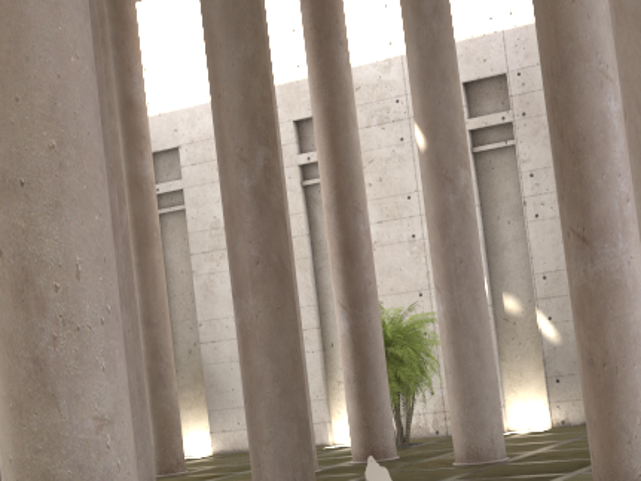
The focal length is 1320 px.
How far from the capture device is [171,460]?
83.5ft

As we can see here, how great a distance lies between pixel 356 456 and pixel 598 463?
973 cm

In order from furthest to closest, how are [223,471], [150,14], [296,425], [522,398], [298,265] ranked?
1. [150,14]
2. [298,265]
3. [522,398]
4. [223,471]
5. [296,425]

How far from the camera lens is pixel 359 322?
2332 cm

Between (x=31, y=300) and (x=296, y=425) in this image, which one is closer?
(x=31, y=300)

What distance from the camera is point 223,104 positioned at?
54.7 ft

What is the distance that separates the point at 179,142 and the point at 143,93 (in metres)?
5.15

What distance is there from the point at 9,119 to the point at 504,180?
20.9m

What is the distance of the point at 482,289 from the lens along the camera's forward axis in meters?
20.7

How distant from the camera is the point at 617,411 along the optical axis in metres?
13.8

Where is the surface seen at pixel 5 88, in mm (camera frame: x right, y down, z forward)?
(-1822, -875, 7595)

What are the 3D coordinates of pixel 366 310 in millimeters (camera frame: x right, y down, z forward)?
(812, 1242, 23359)

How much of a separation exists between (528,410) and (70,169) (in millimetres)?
20866

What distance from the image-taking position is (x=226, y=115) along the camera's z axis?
54.7ft

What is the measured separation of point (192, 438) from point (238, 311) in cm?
1539

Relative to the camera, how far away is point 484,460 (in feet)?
66.6

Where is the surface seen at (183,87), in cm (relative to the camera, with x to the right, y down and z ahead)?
(-327, -364, 3147)

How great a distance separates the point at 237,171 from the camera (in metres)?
16.6

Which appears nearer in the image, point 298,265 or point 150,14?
point 298,265

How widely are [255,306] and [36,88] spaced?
29.5ft

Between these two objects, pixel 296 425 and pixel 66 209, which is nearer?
pixel 66 209

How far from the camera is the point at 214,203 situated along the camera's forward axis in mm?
30950

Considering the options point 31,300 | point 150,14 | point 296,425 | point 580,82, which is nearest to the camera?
point 31,300
